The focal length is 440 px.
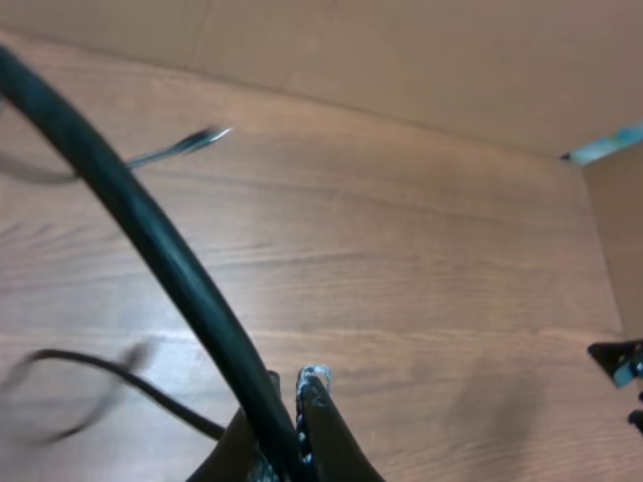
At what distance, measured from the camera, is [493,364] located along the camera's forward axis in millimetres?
735

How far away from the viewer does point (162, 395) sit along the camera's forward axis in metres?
0.490

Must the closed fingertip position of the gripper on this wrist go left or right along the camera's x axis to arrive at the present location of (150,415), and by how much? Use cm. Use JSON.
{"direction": "left", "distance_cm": 18.7}

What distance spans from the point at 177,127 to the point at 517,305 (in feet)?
2.136

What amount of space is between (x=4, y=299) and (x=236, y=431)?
1.645 ft

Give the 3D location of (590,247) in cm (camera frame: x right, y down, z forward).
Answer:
(57.0, 1.3, 95.4)

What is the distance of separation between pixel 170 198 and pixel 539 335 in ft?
2.222

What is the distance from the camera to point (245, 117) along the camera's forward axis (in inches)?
25.63

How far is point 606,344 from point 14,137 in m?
0.731

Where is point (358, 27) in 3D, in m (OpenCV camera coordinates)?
(0.049, -0.288, 0.587)

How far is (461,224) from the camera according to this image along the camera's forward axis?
79.6cm

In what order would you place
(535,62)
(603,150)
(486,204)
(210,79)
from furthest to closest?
(603,150) → (486,204) → (535,62) → (210,79)

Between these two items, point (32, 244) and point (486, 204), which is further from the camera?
point (486, 204)

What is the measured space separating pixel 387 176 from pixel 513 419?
44.9 centimetres

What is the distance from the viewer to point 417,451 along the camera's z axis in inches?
24.51

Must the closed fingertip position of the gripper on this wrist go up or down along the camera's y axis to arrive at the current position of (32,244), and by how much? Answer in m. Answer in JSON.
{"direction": "up", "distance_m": 0.030}

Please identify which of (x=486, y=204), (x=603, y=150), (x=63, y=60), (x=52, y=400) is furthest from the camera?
(x=603, y=150)

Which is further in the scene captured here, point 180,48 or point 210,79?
point 210,79

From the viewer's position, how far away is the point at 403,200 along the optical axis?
748 millimetres

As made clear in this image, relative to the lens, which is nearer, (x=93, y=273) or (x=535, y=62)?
(x=93, y=273)

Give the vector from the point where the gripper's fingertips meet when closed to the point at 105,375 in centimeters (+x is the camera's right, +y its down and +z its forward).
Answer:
(-23.5, 11.6, 37.4)

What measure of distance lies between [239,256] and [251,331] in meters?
0.101

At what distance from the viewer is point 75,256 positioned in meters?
0.489

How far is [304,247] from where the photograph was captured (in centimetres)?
63.4

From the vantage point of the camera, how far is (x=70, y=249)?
0.488 meters

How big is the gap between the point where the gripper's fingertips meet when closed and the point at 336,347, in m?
0.530

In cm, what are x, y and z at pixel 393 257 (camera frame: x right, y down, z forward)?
(11.3, 2.7, 70.2)
